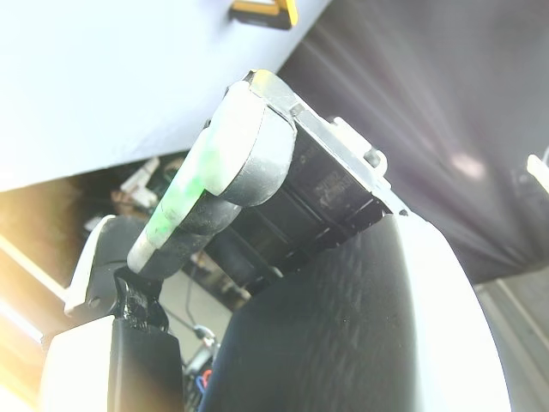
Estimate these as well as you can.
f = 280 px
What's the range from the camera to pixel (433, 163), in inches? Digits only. 23.3
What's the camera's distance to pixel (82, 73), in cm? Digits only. 25.5
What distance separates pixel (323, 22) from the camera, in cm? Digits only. 51.2
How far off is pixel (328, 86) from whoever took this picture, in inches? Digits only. 22.2
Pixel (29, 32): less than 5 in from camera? No
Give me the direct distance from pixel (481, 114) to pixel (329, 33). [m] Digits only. 0.322
